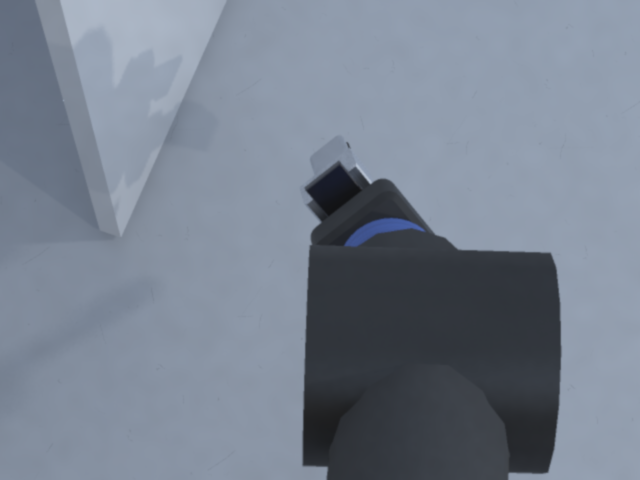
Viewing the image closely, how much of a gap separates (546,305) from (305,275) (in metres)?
0.386

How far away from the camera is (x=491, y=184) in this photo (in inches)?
43.50

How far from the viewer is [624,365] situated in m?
1.060

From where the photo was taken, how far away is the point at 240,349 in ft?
3.485

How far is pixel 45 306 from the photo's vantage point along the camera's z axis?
1072 mm

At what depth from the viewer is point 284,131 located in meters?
1.118

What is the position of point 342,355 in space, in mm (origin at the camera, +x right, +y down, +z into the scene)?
(9, 46, 701)

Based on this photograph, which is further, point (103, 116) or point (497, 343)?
point (103, 116)

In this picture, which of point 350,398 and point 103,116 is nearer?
point 350,398

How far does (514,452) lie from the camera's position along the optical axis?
71.5 centimetres

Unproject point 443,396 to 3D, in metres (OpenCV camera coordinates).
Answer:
(0.048, 0.061, 0.690)

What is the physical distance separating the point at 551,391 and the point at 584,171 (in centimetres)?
42.7

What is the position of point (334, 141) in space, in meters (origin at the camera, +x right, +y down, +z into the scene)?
(0.008, -0.055, 0.979)

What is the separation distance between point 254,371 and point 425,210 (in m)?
0.149

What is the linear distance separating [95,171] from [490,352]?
368mm

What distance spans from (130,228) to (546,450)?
1.451ft

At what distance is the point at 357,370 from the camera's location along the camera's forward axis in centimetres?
70.1

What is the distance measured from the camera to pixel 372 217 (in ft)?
2.806

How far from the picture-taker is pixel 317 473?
3.390ft

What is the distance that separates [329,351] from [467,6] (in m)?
0.503
